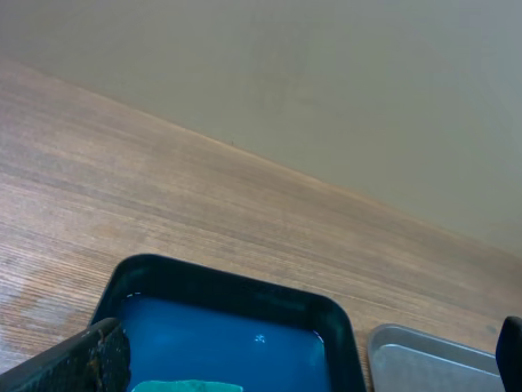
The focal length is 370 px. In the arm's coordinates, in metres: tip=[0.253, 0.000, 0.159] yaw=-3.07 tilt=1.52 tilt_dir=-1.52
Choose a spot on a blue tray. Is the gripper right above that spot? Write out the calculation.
Blue tray: pixel (232, 332)
Spot straight below the gripper: below the picture
Offset right in the picture ≈ 0.006 m
Offset up in the picture ≈ 0.147 m
Picture right, in the arm's axes = (cos(yaw), sin(yaw)) = (cos(-3.07), sin(-3.07)) = (-0.997, -0.072)
Picture up, in the arm's axes = (-sin(yaw), cos(yaw)) = (0.072, -0.997)
Move = offset right × picture right + offset up × picture up = 0.006 × (-0.997, -0.072) + 0.147 × (0.072, -0.997) = (0.005, -0.147) m
Target = tip + move = (0.253, 0.000) + (0.005, -0.147) = (0.258, -0.147) m
Distance to move = √(0.005² + (-0.147)²) = 0.147 m
Lined up (within 0.02 m)? 0.147 ≥ 0.02, so no
